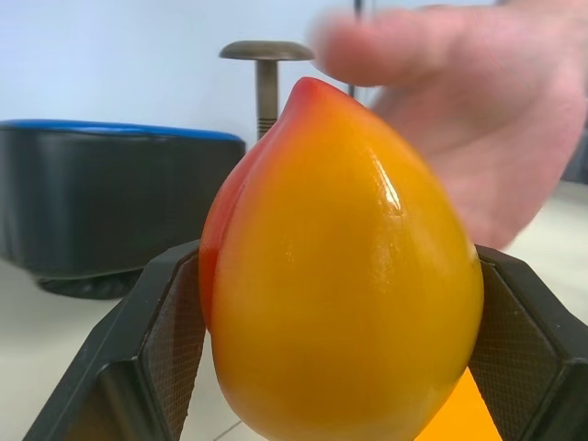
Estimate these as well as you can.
Comparing how far the spot at (354, 79) and the fruit at (340, 275) are from the camera, the farther is the spot at (354, 79).
The depth of the spot at (387, 249) is 0.062 m.
The fruit at (340, 275) and the spot at (387, 249) sit about 0.009 m from each other.
The picture puts the spot at (428, 288) at a depth of 0.063 m.
The segment joining the spot at (260, 338) and the spot at (263, 254) has a length of 0.015 m.
The camera sees the spot at (462, 369) at a depth of 0.074 m.
